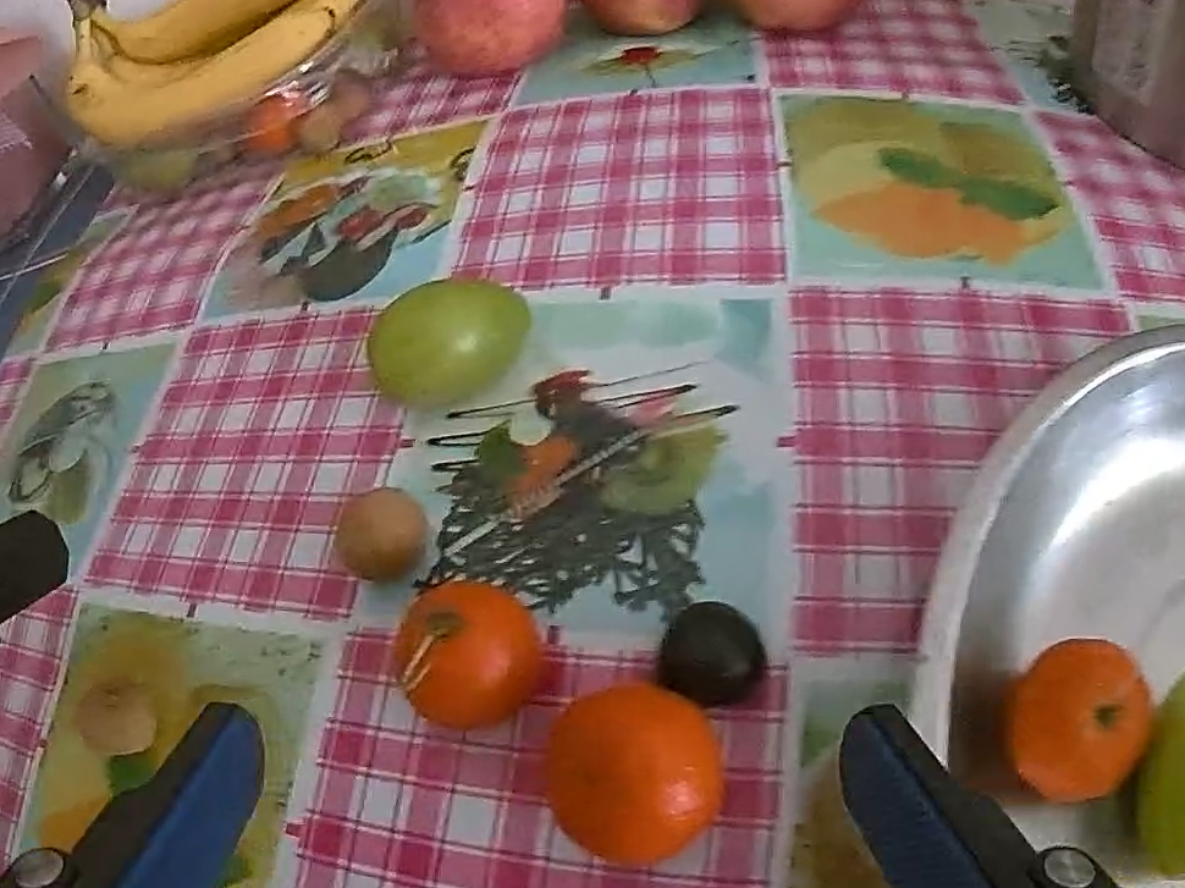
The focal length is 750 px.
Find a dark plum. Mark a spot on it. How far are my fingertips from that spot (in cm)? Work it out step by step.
Where the fingertips would meet: pixel (553, 712), depth ≈ 12.9 cm
Dark plum: pixel (712, 652), depth ≈ 16.5 cm
Ahead = object depth − fingertip depth = 16.5 − 12.9 = 3.6 cm
Right of the fingertips ≈ 3.6 cm
Down from the fingertips ≈ -0.3 cm
Distance = √(ahead² + right² + down²) = √(3.6² + 3.6² + (-0.3)²) = 5.1 cm
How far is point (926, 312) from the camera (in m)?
0.22
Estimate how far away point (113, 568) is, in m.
0.25
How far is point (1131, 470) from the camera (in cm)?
16.6
